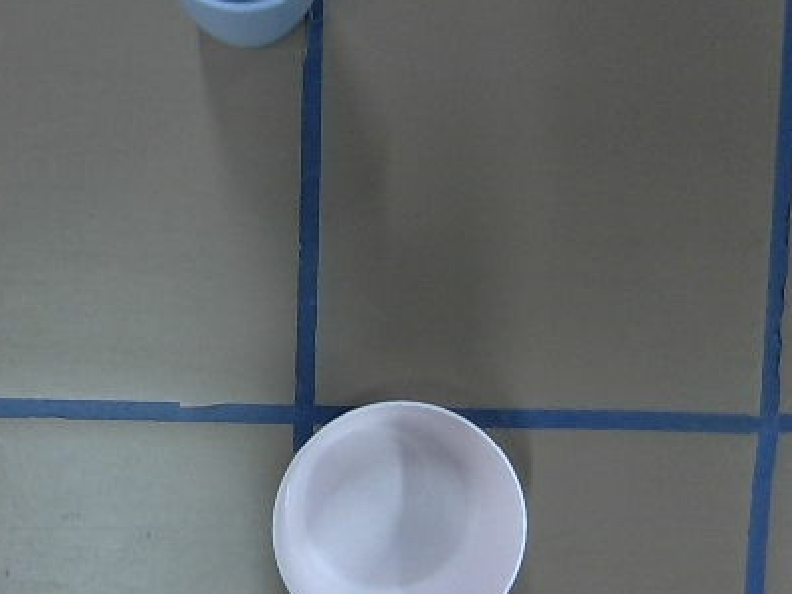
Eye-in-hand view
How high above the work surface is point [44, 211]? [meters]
0.000 meters.
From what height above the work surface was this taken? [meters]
0.471 meters.
